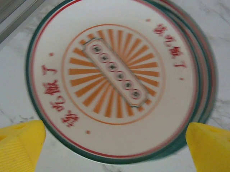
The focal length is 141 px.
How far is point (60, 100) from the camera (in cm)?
12.7
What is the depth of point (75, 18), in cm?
14.6
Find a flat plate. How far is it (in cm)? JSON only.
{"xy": [113, 71], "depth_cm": 15.0}
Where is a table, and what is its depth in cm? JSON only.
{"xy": [217, 21], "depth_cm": 22.9}
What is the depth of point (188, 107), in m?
0.15
